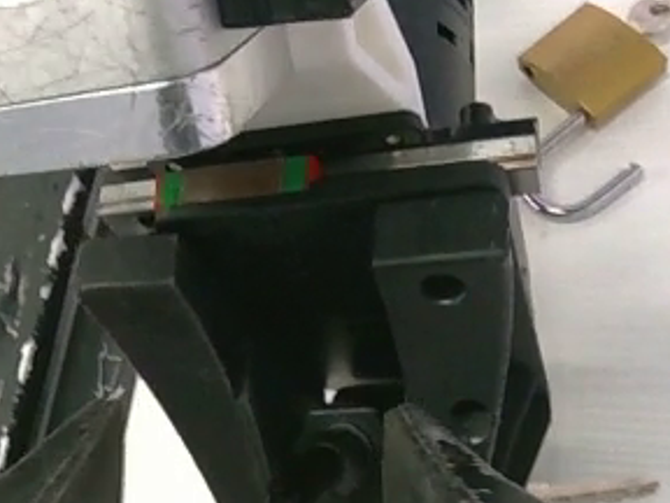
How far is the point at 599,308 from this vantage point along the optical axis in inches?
10.94

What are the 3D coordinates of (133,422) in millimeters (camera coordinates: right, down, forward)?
(-68, 57, 298)

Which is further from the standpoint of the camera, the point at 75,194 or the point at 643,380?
the point at 75,194

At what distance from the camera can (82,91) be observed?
0.10 meters

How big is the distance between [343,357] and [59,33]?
10.8cm

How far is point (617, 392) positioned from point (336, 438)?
11.3 centimetres

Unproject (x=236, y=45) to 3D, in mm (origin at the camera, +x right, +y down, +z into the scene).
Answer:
(-12, -24, 108)

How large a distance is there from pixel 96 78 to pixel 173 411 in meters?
0.09

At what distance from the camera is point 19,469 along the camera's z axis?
4.26 inches

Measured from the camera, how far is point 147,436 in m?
0.29

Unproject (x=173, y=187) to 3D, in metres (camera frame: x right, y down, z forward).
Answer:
(-0.029, -0.011, 0.161)

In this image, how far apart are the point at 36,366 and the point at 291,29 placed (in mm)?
230

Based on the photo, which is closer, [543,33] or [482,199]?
[482,199]

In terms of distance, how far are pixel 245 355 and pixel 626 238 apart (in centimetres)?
15.4

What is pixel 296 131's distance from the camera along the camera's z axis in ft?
0.51

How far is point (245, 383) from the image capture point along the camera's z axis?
0.17 m

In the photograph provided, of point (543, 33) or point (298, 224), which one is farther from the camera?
point (543, 33)

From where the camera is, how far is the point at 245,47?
10.9cm

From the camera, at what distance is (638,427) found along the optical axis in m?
0.26

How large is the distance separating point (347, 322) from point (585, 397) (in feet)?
0.36

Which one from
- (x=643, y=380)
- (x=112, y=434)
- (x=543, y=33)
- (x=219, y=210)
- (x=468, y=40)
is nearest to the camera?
(x=112, y=434)

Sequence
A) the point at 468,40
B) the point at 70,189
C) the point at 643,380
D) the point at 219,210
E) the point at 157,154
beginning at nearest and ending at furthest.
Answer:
the point at 157,154
the point at 219,210
the point at 468,40
the point at 643,380
the point at 70,189

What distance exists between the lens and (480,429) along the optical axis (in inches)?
6.57
